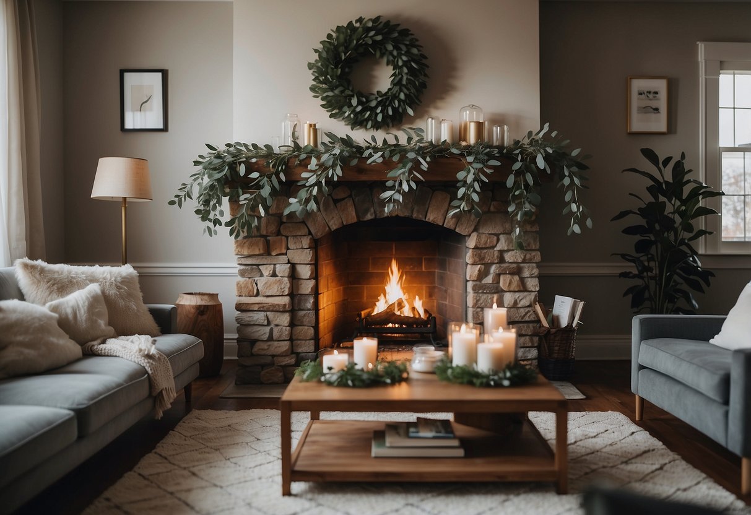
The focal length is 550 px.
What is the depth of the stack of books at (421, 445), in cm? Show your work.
Edge pixels: (371, 439), (459, 439)
True span ~ 30.7 cm
Span in pixels = 459 - 371 = 88 px
Distance from the camera = focal length * true span / span in pixels = 550 * 30.7 / 88 = 191.9 cm
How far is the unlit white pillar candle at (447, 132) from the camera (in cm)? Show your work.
Edge pixels: (447, 119), (447, 142)
True span ~ 13.6 cm
Span in pixels = 142 - 119 = 23 px
Distance from the camera = focal length * true span / span in pixels = 550 * 13.6 / 23 = 325.2 cm
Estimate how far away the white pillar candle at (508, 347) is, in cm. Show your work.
Edge pixels: (506, 329), (506, 365)
True span ~ 13.3 cm
Span in pixels = 365 - 329 = 36 px
Distance from the camera = focal length * true span / span in pixels = 550 * 13.3 / 36 = 203.2 cm
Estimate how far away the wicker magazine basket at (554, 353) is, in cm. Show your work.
Edge pixels: (557, 327), (557, 381)
True span ~ 33.6 cm
Span in pixels = 381 - 327 = 54 px
Distance from the camera = focal length * true span / span in pixels = 550 * 33.6 / 54 = 342.2 cm
